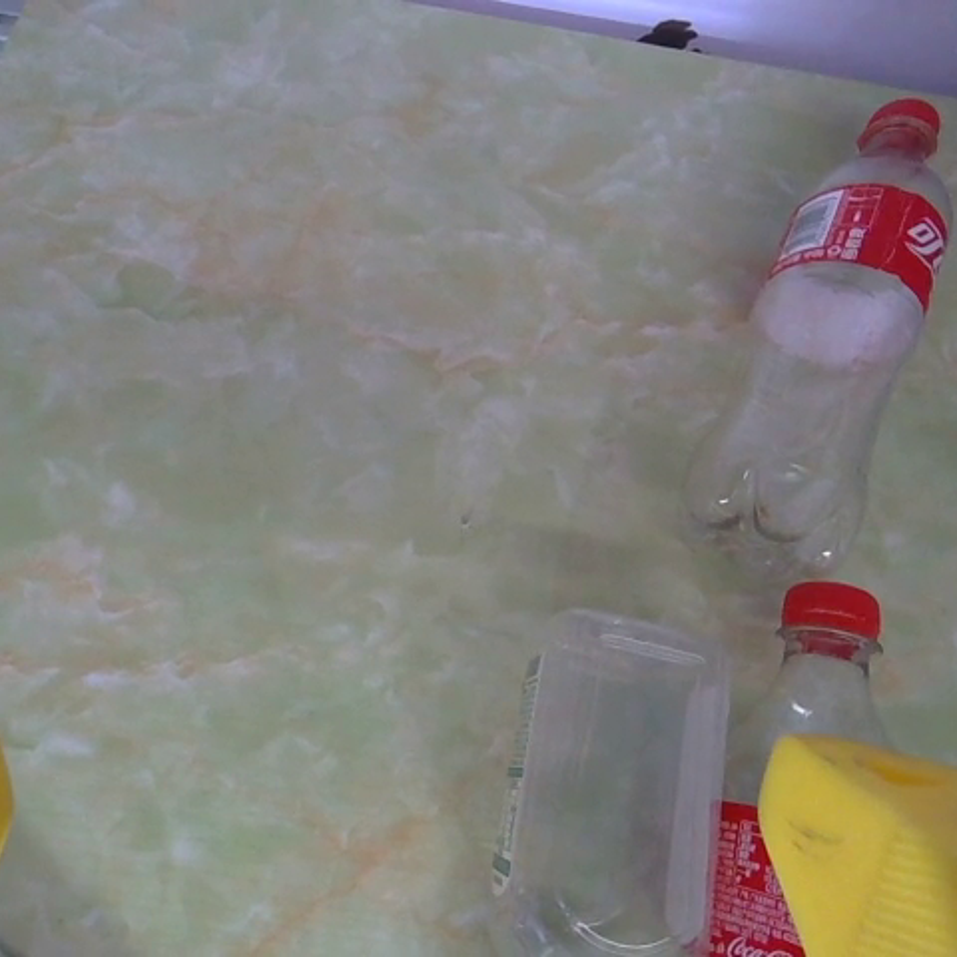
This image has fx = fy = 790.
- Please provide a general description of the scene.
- The photo shows a pale green, marble-patterned surface with orange and white veining. Two clear plastic bottles with red caps and red labels are on the right, and a clear plastic container is beside the lower one. Parts of a yellow gripper are visible at the left and right edges.
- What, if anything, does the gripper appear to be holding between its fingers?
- Nothing apparent
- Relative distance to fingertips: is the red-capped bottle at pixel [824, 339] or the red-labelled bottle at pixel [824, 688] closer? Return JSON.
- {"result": "red-labelled bottle"}
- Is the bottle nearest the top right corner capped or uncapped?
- The bottle is capped.
